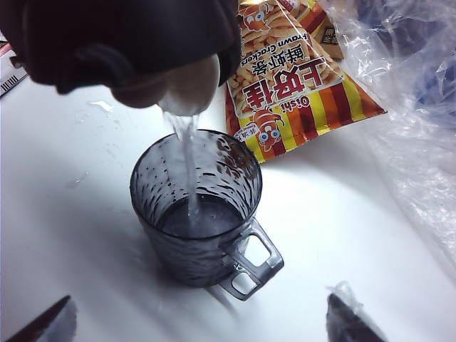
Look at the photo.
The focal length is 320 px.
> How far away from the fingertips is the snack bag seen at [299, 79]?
246 millimeters.
